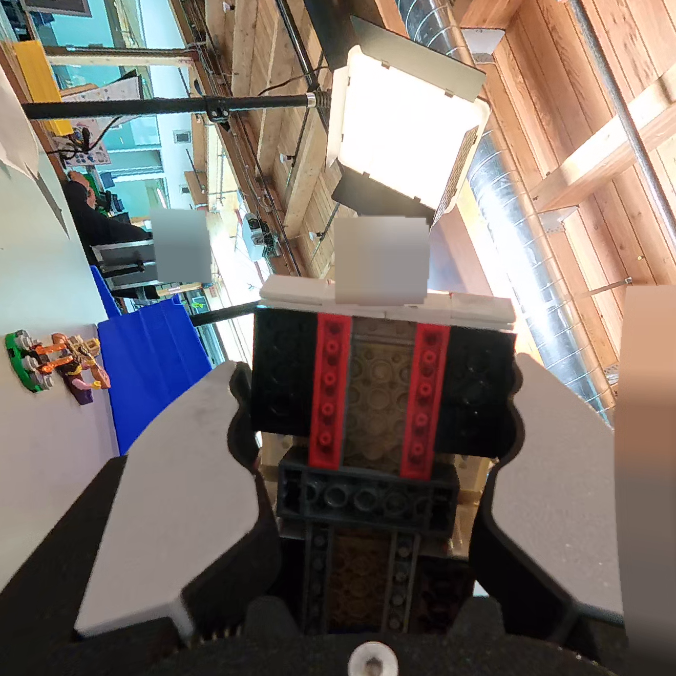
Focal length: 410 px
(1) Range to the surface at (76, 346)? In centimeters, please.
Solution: Around 31.9 cm
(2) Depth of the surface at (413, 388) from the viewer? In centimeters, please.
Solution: Around 10.2 cm
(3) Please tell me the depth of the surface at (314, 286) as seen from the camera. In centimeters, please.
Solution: Around 11.1 cm
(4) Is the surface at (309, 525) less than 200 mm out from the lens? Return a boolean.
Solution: True
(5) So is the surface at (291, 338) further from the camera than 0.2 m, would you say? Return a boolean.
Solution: False
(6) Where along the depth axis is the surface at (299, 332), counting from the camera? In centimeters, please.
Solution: Around 10.7 cm
